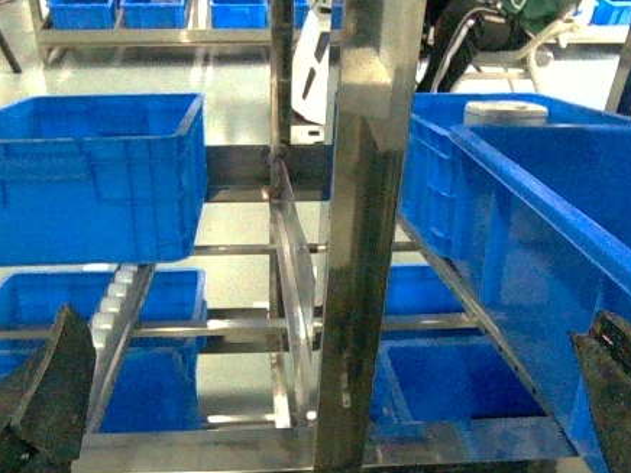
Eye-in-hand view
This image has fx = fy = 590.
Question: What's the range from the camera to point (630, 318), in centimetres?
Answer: approximately 36.1 centimetres

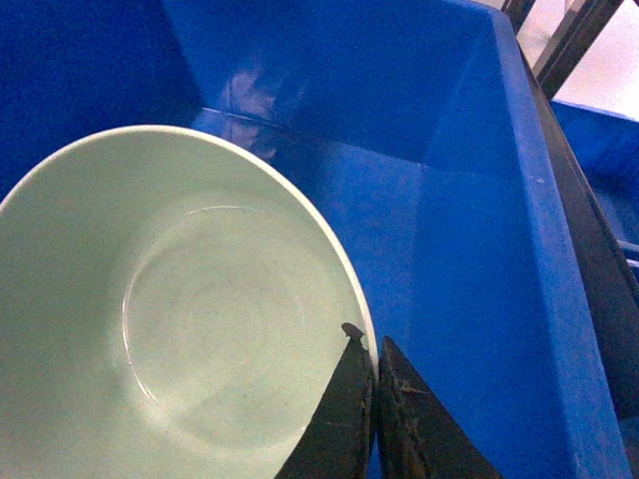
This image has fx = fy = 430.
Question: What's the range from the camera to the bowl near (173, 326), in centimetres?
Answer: approximately 15.3 centimetres

